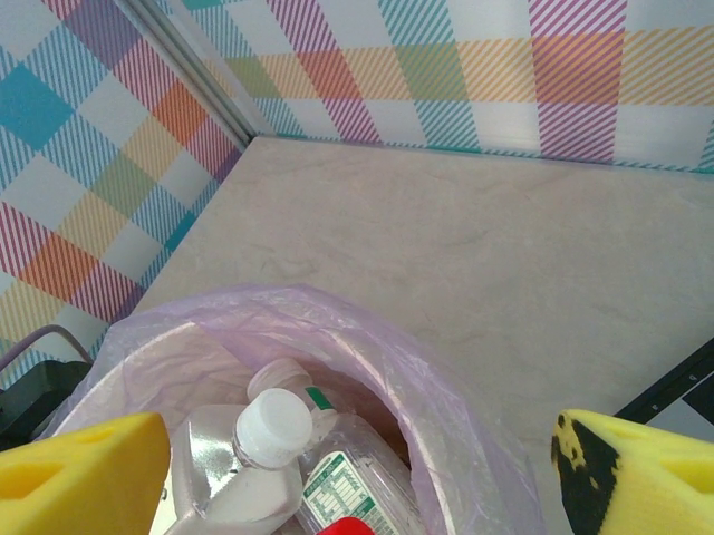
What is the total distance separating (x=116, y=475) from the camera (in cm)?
7.5

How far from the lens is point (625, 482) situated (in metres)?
0.069

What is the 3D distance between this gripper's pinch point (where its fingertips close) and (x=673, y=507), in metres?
0.054

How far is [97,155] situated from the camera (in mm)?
722

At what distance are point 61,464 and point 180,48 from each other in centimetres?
85.4

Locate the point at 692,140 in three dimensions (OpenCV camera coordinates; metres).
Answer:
(0.376, -0.141, 0.479)

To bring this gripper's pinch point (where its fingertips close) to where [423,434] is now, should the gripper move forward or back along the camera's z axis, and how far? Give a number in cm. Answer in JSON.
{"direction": "forward", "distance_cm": 7.9}

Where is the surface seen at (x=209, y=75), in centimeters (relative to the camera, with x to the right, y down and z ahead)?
(-26.7, -36.3, 81.6)

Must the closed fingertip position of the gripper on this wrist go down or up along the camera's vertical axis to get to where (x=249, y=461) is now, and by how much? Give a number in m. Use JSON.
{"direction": "down", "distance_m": 0.047}

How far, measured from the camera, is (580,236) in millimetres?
507

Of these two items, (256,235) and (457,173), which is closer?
(457,173)

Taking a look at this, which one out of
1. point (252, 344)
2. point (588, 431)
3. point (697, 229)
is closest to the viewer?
point (588, 431)

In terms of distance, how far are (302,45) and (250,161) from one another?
27.7 cm

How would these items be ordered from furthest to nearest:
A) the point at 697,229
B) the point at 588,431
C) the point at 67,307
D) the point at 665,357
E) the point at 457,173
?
1. the point at 67,307
2. the point at 457,173
3. the point at 697,229
4. the point at 665,357
5. the point at 588,431

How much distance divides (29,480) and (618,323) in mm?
495

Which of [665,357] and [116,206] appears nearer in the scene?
[665,357]

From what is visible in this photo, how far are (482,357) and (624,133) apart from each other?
1.028 feet

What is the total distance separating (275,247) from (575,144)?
0.453 metres

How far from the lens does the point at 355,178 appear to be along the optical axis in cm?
71.3

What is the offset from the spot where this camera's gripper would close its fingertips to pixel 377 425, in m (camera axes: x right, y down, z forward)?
(0.014, 0.061, 0.175)

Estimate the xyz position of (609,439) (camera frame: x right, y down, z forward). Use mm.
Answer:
(44, 29, 74)

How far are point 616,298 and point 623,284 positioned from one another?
17mm

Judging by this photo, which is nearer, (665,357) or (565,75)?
(665,357)

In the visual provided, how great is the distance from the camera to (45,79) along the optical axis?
2.103 ft

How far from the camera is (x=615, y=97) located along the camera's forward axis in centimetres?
48.0

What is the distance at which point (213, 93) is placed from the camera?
84.2 centimetres

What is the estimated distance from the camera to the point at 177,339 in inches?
10.38
